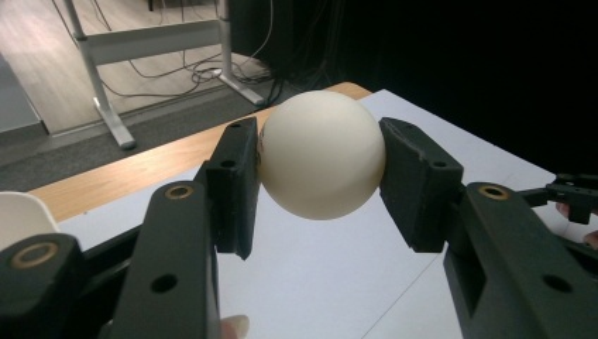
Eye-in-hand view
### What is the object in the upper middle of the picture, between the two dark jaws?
It is a smooth, cream-white ball.

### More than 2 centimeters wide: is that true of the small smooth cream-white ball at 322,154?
yes

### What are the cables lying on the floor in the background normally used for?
They are normally used to carry electrical power or data between devices.

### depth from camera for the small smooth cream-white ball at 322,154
10 centimeters

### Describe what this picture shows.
A black two-jawed gripper holds a cream-white ball above a wooden-edged table with a white surface.

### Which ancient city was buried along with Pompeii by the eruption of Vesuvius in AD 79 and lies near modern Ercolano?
The city was Herculaneum.

